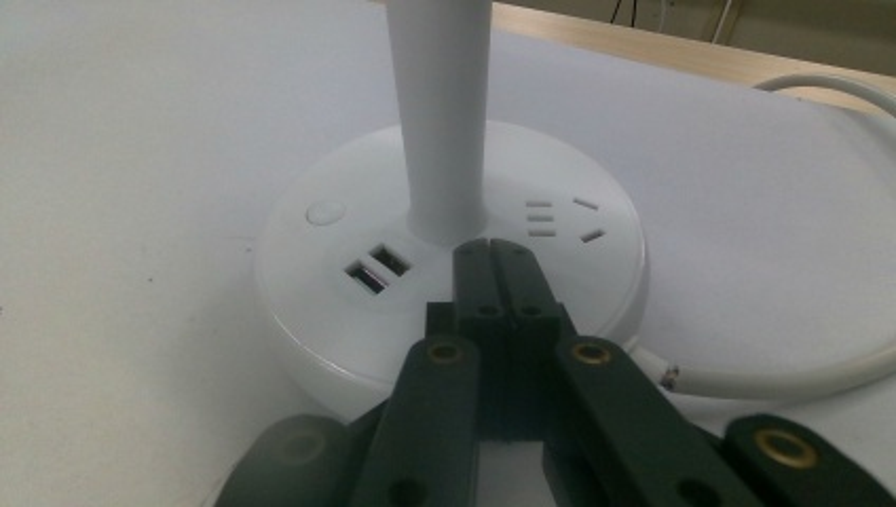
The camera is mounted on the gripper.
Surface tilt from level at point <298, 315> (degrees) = 2
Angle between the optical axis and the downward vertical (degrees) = 43
